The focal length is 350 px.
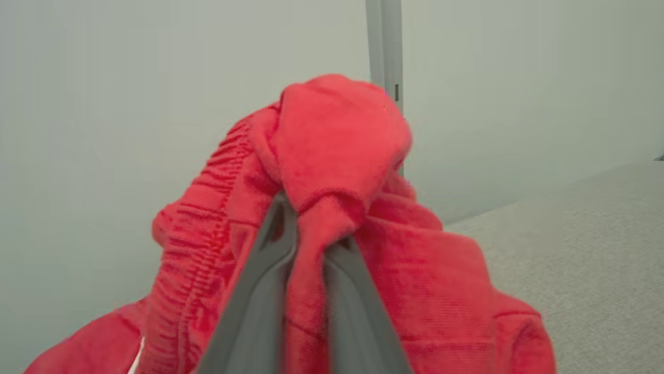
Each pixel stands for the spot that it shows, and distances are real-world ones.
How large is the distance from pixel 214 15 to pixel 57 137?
32.7 centimetres

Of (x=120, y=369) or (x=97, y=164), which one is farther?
(x=97, y=164)

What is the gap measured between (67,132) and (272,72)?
357 mm

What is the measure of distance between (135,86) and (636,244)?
0.741 meters

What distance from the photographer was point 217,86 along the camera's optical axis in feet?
1.865

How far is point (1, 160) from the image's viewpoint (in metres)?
0.497

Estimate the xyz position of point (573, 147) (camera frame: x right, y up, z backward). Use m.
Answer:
(0.619, 0.101, -0.940)

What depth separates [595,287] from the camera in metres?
0.408

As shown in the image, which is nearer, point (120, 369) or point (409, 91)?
point (120, 369)

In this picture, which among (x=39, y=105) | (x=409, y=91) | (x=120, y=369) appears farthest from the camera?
(x=409, y=91)

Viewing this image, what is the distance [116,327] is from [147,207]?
313 millimetres

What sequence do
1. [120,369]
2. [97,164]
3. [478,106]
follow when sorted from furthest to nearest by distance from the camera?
[478,106]
[97,164]
[120,369]

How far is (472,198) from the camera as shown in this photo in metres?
0.903

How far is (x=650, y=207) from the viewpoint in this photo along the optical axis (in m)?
0.533

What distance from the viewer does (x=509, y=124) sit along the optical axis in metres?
0.833

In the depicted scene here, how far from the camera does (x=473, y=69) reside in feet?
2.423

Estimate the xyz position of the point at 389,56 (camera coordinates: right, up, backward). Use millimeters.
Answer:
(108, 246, -657)

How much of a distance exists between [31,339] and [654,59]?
158.9 centimetres

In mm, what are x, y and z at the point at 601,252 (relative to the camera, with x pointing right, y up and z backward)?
(335, -82, -459)

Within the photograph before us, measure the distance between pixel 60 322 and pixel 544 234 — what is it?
35.58 inches

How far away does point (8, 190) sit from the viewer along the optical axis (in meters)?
0.520

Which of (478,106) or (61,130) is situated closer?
(61,130)

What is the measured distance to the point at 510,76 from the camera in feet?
2.542
